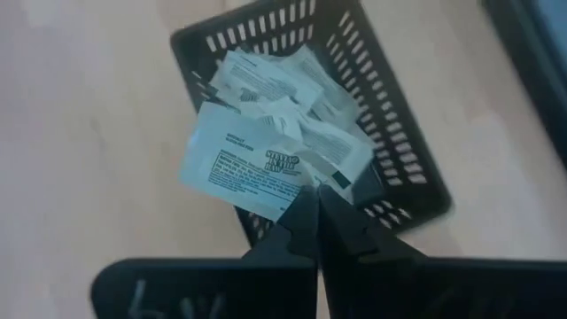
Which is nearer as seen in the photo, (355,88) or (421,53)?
(355,88)

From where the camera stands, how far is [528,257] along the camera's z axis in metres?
0.210

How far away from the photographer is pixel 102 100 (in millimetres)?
214

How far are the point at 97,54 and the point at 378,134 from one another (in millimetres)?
216

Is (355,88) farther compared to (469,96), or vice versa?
(469,96)

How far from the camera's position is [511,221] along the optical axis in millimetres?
213

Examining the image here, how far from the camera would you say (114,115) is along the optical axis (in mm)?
213

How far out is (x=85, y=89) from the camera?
8.44 inches

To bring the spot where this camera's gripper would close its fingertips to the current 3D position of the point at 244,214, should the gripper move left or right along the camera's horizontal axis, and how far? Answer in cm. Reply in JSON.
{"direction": "left", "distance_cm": 3.1}

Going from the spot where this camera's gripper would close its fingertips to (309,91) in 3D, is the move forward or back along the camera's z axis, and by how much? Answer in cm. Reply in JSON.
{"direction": "forward", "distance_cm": 7.0}

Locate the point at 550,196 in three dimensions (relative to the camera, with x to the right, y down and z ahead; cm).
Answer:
(20.2, 2.8, 21.5)

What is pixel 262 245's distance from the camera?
0.207 feet

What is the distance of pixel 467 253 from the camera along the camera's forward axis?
21.0cm

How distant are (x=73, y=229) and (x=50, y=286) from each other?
4.1cm

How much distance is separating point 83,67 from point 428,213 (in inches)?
10.16

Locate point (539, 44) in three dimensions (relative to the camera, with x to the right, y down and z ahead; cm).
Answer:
(18.7, -8.3, 20.8)

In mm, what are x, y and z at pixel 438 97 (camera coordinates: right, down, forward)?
(120, -47, 221)

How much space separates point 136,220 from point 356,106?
0.175 m

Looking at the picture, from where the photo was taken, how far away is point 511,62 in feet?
0.734

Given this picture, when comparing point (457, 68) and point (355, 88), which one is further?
point (457, 68)

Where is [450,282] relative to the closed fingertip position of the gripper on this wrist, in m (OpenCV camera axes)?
(0.010, -0.004, -0.074)

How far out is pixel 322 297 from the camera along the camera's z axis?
204mm

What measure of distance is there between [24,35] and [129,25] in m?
0.079

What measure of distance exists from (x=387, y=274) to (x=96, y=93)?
0.238 metres

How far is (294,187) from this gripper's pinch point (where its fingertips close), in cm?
1.0
